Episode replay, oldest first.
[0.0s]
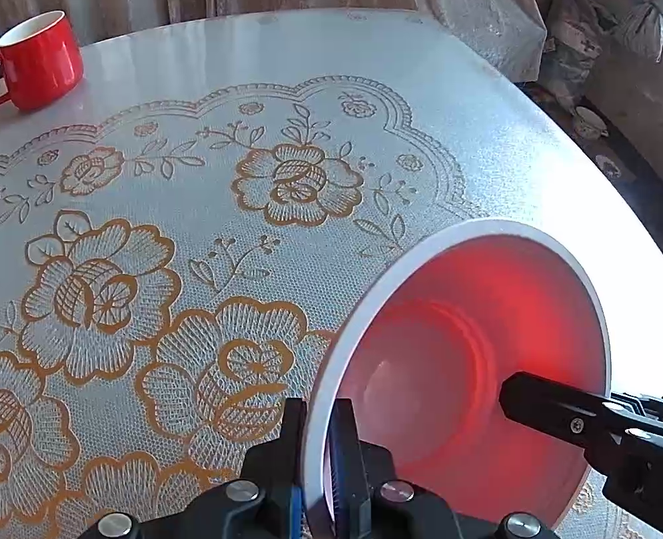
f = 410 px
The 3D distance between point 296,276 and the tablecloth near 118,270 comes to 4 inches.
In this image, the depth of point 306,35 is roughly 17 inches.
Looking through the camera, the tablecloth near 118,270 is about 9 inches away.
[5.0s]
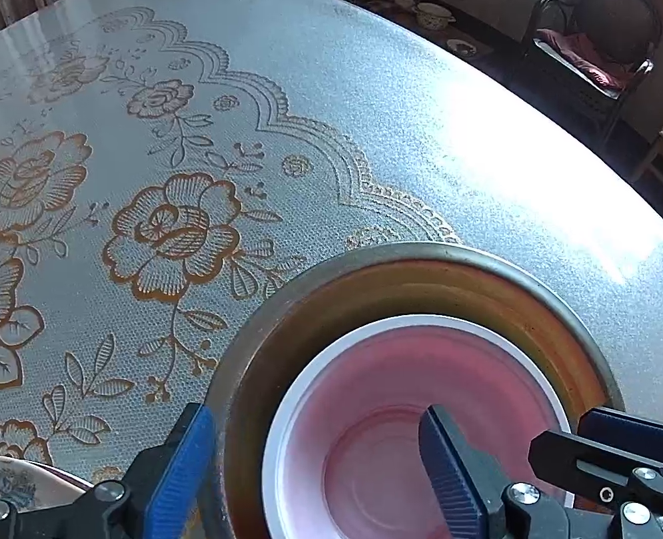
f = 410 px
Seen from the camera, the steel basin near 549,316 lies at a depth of 6 inches.
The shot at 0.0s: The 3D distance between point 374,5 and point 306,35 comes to 43 inches.
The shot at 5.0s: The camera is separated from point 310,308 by 6 inches.
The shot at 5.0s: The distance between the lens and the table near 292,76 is 13 inches.
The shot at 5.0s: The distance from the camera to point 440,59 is 14 inches.
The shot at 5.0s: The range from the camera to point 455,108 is 13 inches.
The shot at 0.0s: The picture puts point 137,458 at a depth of 7 inches.
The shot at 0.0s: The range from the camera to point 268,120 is 13 inches.
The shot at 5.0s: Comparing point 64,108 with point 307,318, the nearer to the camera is point 307,318.
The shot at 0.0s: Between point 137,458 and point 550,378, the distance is 8 inches.
